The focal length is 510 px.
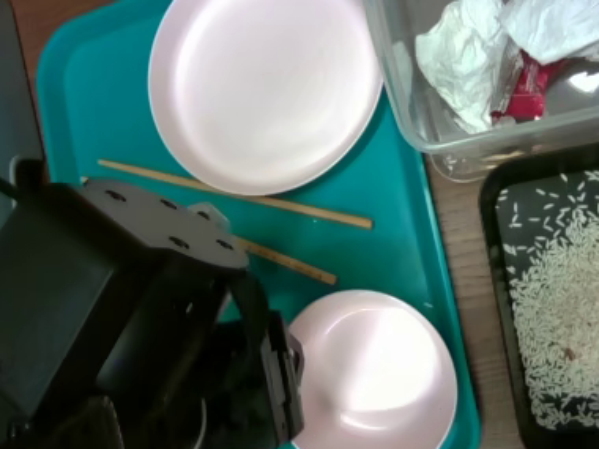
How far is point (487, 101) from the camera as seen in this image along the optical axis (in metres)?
0.322

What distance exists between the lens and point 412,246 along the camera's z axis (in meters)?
0.354

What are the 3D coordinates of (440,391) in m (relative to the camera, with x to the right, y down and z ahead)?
(0.095, 0.112, 0.330)

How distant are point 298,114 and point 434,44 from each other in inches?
4.38

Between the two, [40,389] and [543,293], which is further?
[543,293]

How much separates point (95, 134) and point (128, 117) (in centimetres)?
3.6

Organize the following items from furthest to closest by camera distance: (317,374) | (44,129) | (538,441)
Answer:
1. (44,129)
2. (317,374)
3. (538,441)

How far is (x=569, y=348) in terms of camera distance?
0.310 m

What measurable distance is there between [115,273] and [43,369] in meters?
0.033

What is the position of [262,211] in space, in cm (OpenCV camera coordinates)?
(-2.7, -0.9, 39.7)

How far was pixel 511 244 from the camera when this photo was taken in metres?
0.328

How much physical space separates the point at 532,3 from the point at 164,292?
0.867 ft

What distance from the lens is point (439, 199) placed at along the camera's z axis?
34.9 centimetres

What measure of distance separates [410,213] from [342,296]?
7.6 cm

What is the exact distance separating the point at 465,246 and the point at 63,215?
0.266 m

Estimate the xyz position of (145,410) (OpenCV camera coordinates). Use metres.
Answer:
(-0.050, 0.061, 0.174)

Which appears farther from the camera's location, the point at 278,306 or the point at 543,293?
the point at 278,306

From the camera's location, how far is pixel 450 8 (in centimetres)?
33.1

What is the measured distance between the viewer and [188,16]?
16.30 inches

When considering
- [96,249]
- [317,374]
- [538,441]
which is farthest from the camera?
[317,374]

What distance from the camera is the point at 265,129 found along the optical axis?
39.8 centimetres

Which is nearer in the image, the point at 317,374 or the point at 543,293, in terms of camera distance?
the point at 543,293

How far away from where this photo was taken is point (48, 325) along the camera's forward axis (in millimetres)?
140
